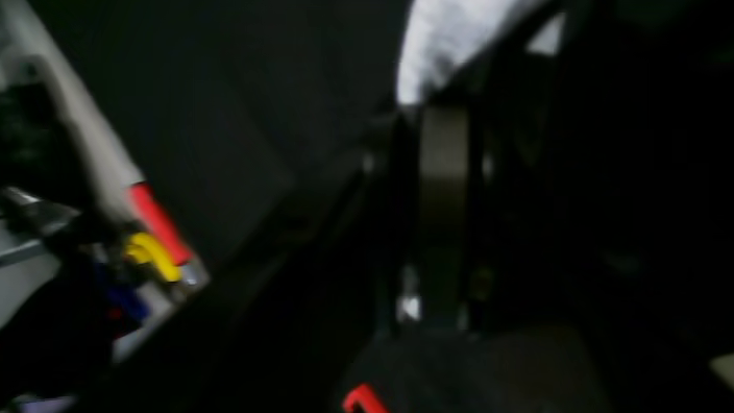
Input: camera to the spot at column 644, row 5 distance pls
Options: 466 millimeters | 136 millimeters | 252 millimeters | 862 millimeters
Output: 136 millimeters
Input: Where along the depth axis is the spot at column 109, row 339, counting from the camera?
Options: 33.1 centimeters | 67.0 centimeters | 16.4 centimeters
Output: 67.0 centimeters
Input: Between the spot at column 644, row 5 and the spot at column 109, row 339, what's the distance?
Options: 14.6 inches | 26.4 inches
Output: 26.4 inches
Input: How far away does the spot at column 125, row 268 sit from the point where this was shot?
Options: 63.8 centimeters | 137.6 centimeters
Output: 63.8 centimeters
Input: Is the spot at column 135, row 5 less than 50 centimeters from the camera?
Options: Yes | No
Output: Yes
